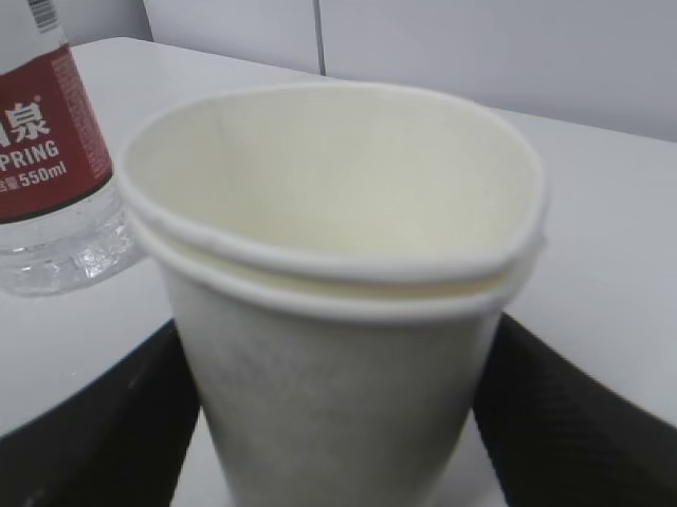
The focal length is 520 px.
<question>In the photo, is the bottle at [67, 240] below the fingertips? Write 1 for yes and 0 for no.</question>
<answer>0.</answer>
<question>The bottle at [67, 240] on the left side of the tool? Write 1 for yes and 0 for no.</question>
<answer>1</answer>
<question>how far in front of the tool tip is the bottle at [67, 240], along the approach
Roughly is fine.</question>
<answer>9 centimeters or so.</answer>
